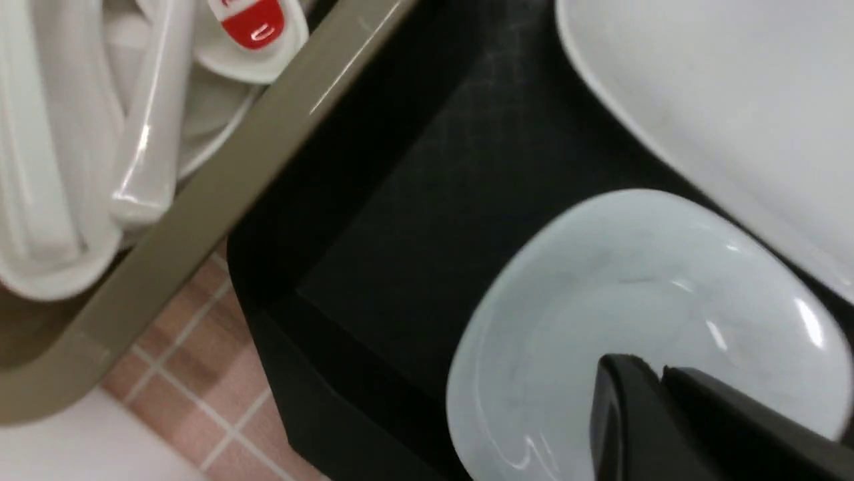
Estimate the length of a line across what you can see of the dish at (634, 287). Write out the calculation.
Real size ≈ 12.8 cm
Edges: (452, 361), (818, 299)
Apparent size = √((818 - 452)² + (361 - 299)²) = 371 px
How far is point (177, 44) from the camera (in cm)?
17.2
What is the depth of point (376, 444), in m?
0.208
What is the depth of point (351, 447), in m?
0.208
